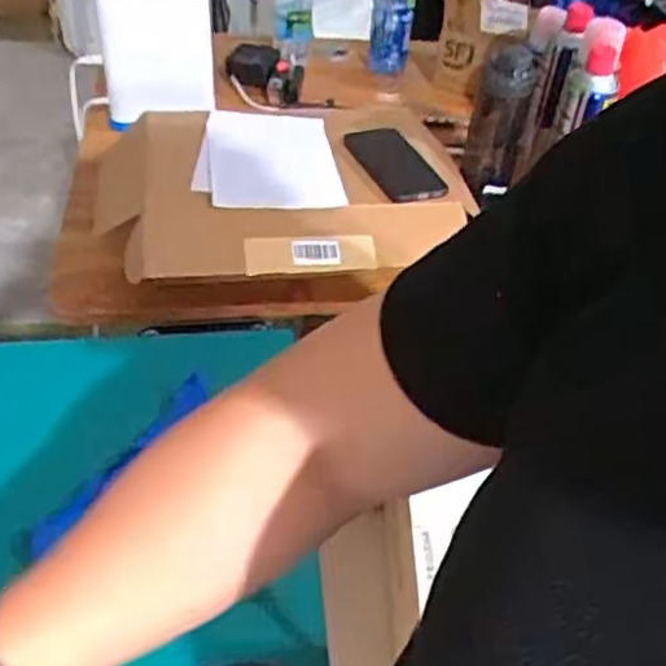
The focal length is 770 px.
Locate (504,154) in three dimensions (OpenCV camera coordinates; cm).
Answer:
(23.6, -24.5, 103.7)

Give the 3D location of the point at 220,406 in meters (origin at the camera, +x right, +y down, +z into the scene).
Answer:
(-0.053, 0.034, 0.375)

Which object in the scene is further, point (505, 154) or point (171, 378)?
point (505, 154)

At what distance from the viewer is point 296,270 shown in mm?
854

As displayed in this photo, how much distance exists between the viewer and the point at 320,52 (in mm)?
1271

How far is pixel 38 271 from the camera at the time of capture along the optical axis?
1826 millimetres

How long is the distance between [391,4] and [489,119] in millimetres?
328

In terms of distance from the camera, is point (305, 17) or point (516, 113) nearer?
point (516, 113)

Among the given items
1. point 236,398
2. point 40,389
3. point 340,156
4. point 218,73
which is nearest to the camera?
point 236,398

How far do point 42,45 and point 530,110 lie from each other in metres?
1.658

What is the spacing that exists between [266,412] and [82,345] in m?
0.465

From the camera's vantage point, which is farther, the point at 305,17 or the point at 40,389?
the point at 305,17

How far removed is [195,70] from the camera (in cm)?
125.1

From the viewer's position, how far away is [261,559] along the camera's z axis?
36.6cm

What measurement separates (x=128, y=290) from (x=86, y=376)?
5.34 inches

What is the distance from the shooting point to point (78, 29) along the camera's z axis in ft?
6.386

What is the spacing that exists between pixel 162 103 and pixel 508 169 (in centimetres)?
64.1

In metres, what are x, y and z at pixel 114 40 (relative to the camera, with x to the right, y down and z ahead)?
(-0.319, -0.429, 1.137)

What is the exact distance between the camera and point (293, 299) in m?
0.903

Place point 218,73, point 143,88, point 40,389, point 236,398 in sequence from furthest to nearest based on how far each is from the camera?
1. point 143,88
2. point 218,73
3. point 40,389
4. point 236,398

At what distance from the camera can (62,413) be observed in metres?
0.725

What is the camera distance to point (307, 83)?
123.7 cm

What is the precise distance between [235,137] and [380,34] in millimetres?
414
